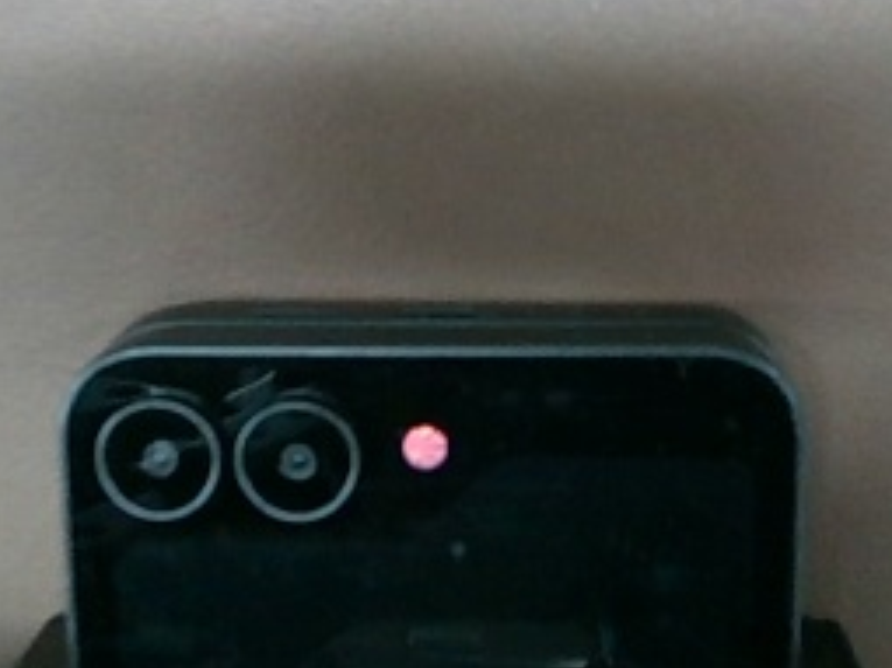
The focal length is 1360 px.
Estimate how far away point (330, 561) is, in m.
0.130
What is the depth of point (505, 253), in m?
0.141
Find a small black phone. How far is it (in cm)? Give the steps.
Pixel: (435, 617)
Edges: (75, 641), (795, 641)
Span in the image = 795 − 75 = 720 px
Actual span ≈ 7.1 cm
Depth = focal length × actual span ÷ span in the image = 1360 × 7.1 ÷ 720 = 13.4 cm
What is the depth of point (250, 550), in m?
0.130
